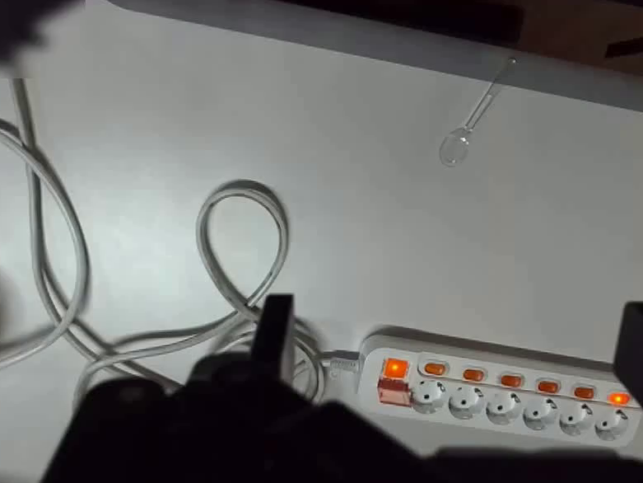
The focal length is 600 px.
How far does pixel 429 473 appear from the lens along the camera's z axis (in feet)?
0.26

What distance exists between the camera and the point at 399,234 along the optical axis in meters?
0.62

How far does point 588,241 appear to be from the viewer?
2.080 ft

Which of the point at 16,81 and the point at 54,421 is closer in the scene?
the point at 16,81

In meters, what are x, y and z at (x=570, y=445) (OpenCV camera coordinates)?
(0.285, 0.234, 0.678)

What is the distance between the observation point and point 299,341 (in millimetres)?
633

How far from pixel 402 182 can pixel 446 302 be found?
0.14 metres

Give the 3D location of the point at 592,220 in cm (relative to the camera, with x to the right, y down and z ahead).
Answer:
(28.7, -2.2, 62.8)

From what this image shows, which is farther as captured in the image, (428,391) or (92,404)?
(428,391)

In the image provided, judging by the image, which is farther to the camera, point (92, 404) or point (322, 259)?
point (322, 259)

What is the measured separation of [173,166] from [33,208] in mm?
139

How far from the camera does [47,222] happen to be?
1.957 ft

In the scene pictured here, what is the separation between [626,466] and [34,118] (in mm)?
591

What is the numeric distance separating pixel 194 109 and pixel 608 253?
0.45 m

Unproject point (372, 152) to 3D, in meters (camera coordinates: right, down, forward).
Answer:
(0.051, -0.088, 0.597)

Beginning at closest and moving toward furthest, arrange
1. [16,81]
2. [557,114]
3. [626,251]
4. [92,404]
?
[92,404]
[16,81]
[557,114]
[626,251]

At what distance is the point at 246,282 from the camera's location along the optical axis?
62.4 centimetres

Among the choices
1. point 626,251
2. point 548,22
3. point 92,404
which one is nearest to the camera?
point 92,404

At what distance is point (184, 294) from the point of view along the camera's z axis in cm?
62.3

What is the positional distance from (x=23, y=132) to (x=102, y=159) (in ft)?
0.24

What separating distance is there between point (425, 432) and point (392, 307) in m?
0.16

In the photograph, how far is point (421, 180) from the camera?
60.7 centimetres

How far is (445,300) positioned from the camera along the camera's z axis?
641 mm
